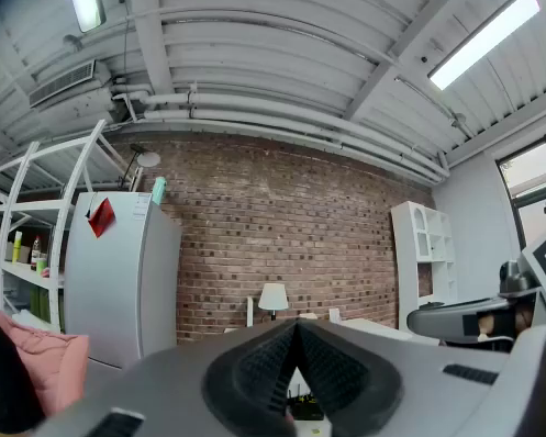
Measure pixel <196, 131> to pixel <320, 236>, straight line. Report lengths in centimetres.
about 149.3 centimetres
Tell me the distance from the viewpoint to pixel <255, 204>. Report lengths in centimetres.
about 133.4 centimetres
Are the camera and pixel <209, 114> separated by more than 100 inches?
nope
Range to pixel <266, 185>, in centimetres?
about 140.6 centimetres
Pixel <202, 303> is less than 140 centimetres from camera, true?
yep
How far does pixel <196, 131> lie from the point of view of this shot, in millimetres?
about 1450 millimetres
